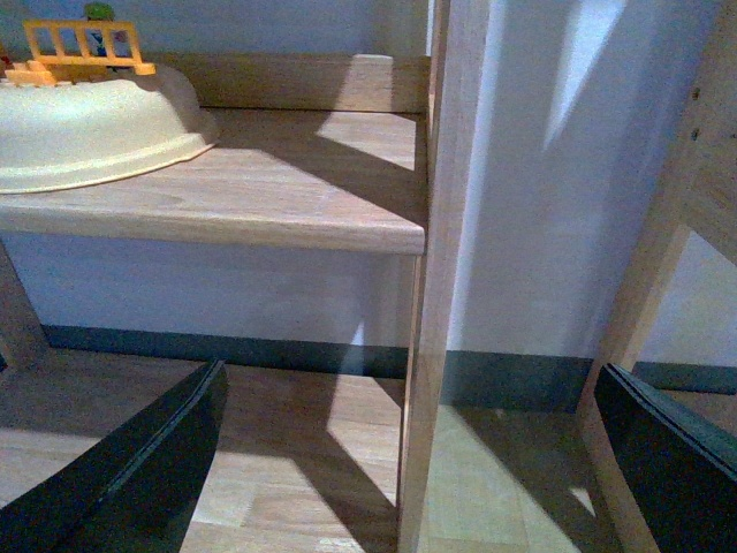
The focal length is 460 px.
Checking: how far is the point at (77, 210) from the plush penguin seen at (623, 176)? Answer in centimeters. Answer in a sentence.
I can't answer that: there isn't a plush penguin in the photo.
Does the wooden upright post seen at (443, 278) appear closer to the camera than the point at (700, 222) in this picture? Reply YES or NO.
YES
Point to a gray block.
I'd need a view that shows the gray block, and this one doesn't.
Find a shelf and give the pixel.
(288, 183)
